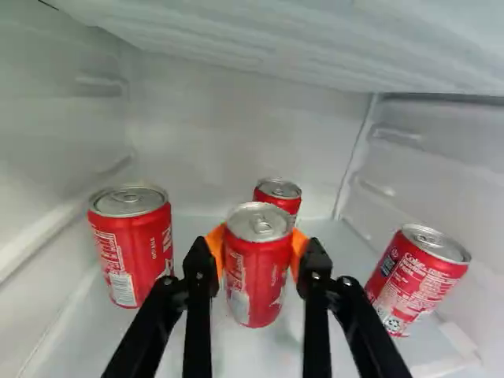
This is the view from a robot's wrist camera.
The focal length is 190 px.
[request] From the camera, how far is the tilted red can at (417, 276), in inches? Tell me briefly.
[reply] In camera coordinates, the tilted red can at (417, 276) has a depth of 6.2 in.
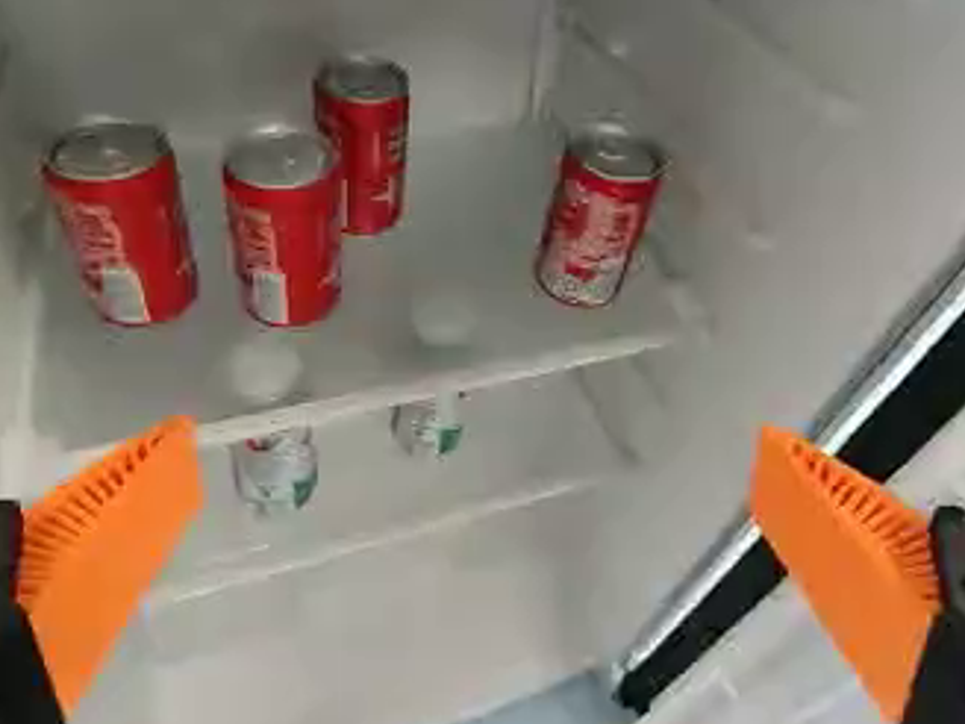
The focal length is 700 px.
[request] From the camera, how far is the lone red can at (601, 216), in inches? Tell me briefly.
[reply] In camera coordinates, the lone red can at (601, 216) has a depth of 15.4 in.
